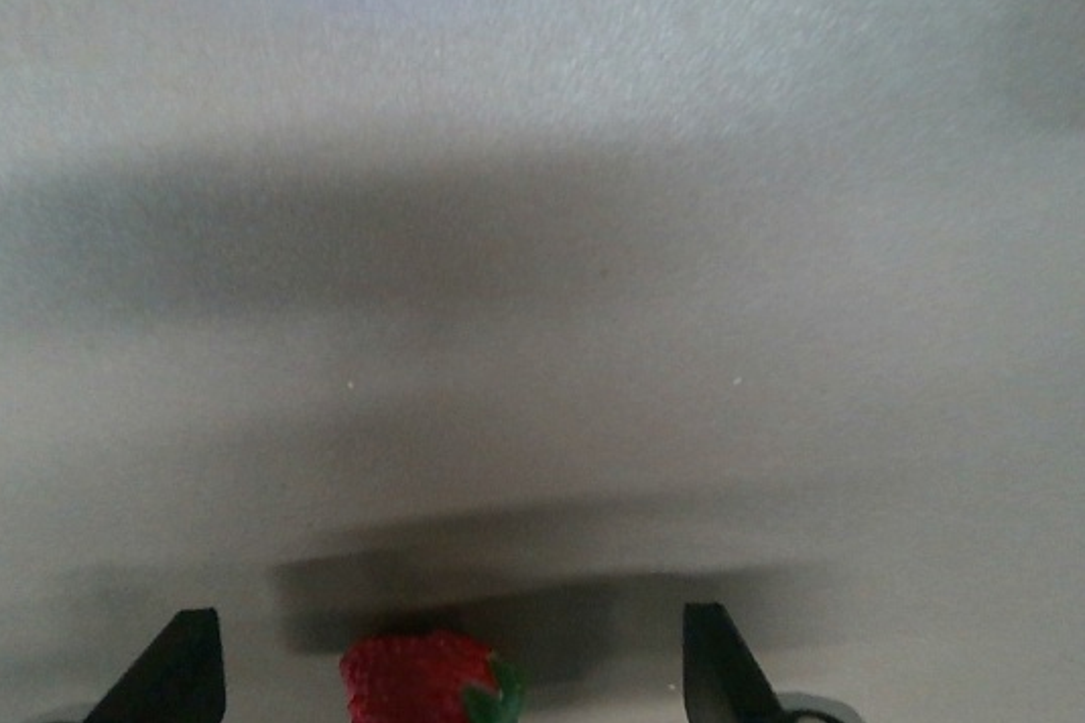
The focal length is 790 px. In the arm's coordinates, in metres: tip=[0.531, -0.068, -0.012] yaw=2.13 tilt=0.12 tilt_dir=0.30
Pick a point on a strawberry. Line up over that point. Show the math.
Strawberry: pixel (435, 701)
Where the gripper would land: (455, 626)
Gap right in the image ≈ -0.001 m
Gap up in the image ≈ -0.002 m
Image right, in the arm's axes = (cos(yaw), sin(yaw)) = (cos(2.13), sin(2.13)) = (-0.531, 0.848)
Image up, in the arm's axes = (-sin(yaw), cos(yaw)) = (-0.848, -0.531)
Move = gap right × image right + gap up × image up = -0.001 × (-0.531, 0.848) + (-0.002) × (-0.848, -0.531) = (0.002, 0.000) m
New position = tip + move = (0.531, -0.068) + (0.002, 0.000) = (0.533, -0.068) m
Length of the move = √(0.002² + 0.000²) = 0.002 m
Lined up already (within 0.02 m)? 0.002 < 0.02, so yes
